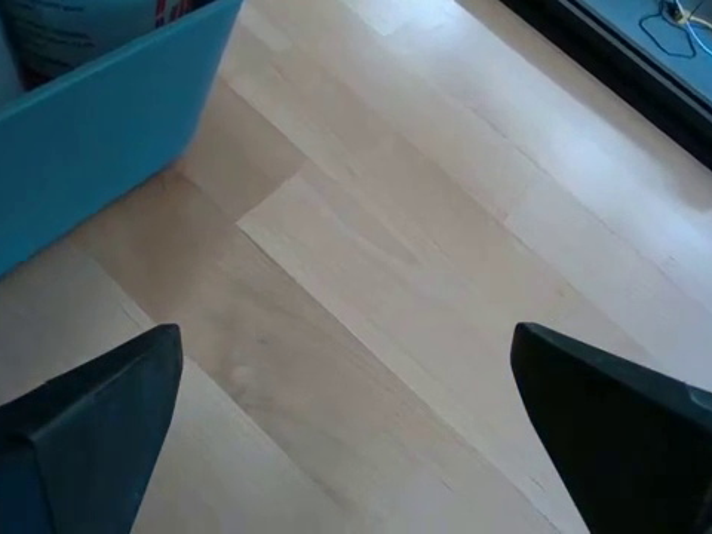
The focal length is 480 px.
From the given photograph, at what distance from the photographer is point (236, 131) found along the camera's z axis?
0.202 m

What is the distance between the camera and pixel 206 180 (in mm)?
188

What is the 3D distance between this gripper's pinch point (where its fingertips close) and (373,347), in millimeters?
74

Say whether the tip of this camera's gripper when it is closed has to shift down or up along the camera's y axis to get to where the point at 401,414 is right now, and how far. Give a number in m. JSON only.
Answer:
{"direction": "down", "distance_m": 0.034}

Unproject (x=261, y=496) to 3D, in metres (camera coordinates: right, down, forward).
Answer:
(-0.030, 0.071, 0.148)

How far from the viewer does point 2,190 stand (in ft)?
0.338

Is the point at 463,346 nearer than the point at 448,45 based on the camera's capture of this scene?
Yes

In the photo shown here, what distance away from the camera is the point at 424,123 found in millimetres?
243

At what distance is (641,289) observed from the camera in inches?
9.62

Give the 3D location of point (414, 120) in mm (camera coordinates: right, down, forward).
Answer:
(28, -72, 241)

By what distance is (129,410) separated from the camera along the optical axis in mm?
77

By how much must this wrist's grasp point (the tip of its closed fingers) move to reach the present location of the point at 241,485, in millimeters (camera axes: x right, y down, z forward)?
(-36, 50, 37)

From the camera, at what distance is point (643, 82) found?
30.4 centimetres

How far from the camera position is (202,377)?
0.156 metres

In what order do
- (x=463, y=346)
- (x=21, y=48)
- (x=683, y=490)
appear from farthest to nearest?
(x=463, y=346) → (x=21, y=48) → (x=683, y=490)

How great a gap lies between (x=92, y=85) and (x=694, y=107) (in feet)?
1.081

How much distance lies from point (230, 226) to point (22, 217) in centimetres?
7.4

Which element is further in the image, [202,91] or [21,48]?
[202,91]

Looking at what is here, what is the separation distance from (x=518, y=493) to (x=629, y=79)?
0.838ft

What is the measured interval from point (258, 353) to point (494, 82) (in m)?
0.204

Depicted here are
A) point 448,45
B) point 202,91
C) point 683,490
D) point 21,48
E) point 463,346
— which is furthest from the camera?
point 448,45

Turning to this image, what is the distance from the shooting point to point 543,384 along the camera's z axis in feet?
0.335

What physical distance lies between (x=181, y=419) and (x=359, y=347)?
0.067 m

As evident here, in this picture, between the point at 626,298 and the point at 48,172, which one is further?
the point at 626,298

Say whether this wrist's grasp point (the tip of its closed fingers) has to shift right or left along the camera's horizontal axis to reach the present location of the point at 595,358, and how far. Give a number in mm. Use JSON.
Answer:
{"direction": "right", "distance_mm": 44}

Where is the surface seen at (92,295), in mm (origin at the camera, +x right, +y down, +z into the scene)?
(-89, 10, 154)

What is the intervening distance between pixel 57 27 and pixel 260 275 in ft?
0.326
